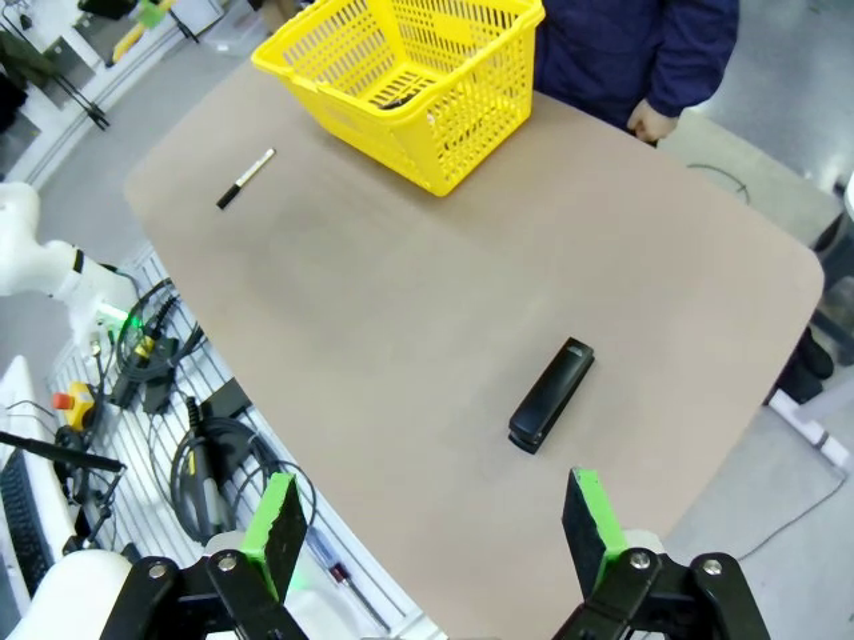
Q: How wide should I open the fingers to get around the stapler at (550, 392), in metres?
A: 0.035
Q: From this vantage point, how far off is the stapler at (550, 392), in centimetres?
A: 43.9
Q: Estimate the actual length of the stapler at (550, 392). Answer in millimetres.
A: 119
